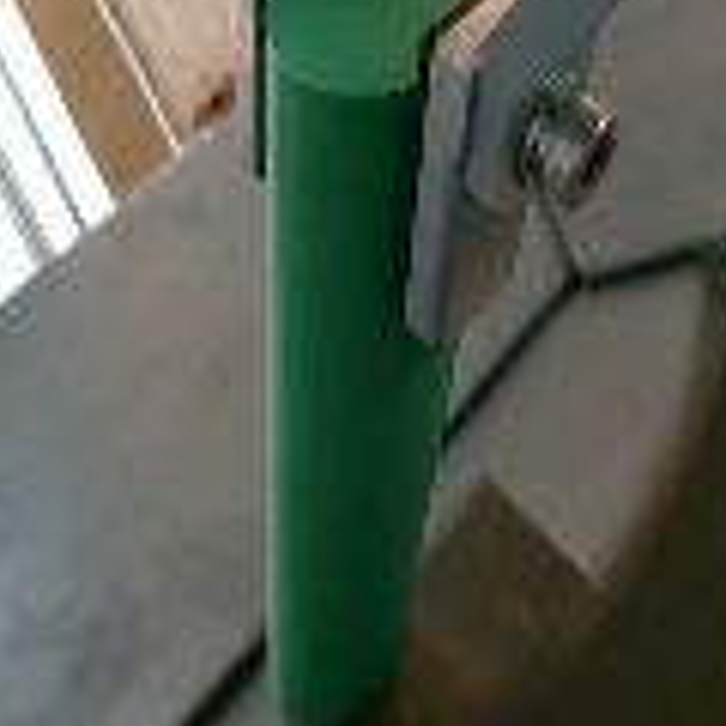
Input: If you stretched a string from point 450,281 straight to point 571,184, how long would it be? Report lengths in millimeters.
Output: Roughly 22 mm.
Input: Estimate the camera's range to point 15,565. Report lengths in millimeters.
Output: Somewhere near 388 mm.
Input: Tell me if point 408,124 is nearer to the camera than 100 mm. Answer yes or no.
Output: No.
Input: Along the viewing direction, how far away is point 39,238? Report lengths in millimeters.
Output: Close to 554 mm.
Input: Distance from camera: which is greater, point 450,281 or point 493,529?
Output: Point 493,529 is deeper.
